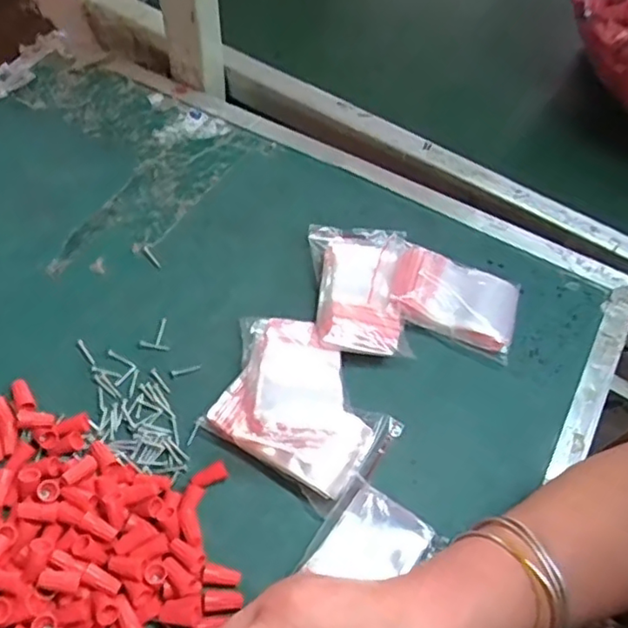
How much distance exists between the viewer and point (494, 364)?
436 mm

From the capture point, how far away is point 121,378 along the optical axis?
1.388ft

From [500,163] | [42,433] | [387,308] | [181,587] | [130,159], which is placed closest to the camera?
[181,587]

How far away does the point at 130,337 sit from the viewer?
1.440 feet

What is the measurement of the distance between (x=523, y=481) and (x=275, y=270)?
233mm

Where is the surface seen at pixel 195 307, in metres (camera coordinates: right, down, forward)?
(-0.089, -0.005, 0.458)

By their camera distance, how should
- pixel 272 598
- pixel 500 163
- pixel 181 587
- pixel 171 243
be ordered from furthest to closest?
1. pixel 500 163
2. pixel 171 243
3. pixel 181 587
4. pixel 272 598

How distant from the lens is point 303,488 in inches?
15.06

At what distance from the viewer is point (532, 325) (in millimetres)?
457

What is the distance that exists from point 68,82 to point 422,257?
1.252ft

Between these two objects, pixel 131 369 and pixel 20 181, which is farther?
pixel 20 181

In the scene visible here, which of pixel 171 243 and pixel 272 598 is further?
pixel 171 243

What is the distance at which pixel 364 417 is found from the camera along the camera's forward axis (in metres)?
0.403

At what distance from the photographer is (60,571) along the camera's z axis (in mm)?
340

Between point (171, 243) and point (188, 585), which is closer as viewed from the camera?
point (188, 585)

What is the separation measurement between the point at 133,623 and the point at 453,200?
0.384 meters

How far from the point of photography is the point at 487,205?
1.677 ft

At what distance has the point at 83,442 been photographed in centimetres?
39.0

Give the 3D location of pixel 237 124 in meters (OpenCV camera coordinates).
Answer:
(-0.070, -0.173, 0.558)

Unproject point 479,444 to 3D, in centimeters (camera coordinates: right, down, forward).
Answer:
(11.2, 8.8, 41.3)

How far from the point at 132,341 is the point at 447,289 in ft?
0.755

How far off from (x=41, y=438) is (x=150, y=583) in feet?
0.381

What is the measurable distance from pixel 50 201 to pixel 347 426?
12.22 inches
